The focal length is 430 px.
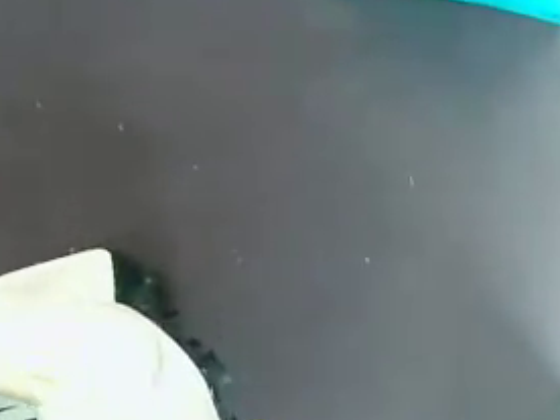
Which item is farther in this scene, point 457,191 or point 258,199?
point 457,191

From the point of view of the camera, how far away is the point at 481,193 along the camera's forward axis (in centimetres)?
24.3

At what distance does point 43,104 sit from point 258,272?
0.369ft

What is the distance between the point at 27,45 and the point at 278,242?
13.5 centimetres

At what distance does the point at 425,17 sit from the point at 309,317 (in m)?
0.19

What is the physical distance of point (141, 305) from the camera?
0.16 m

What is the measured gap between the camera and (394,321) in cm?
21.1

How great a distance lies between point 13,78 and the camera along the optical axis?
5.52 inches

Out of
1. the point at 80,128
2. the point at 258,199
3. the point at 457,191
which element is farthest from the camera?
the point at 457,191

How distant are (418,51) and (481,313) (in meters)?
0.16

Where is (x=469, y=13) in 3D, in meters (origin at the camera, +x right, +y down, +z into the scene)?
(0.138, -0.136, 0.253)

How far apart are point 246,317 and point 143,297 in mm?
45

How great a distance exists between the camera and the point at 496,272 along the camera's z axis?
0.816 ft

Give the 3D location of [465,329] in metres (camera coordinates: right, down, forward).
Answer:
(0.116, 0.066, 0.236)

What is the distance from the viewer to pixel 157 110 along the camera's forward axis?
0.16m

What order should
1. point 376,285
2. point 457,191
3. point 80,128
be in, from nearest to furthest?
1. point 80,128
2. point 376,285
3. point 457,191

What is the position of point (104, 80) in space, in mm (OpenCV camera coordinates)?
(-67, -54, 156)

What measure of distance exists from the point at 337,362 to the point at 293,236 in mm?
65

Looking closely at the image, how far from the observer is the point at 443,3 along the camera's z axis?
0.794ft

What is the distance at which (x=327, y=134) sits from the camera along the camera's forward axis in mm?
197

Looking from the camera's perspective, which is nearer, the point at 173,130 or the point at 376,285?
the point at 173,130

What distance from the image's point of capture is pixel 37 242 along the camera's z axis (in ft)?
0.47

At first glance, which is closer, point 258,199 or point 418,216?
point 258,199
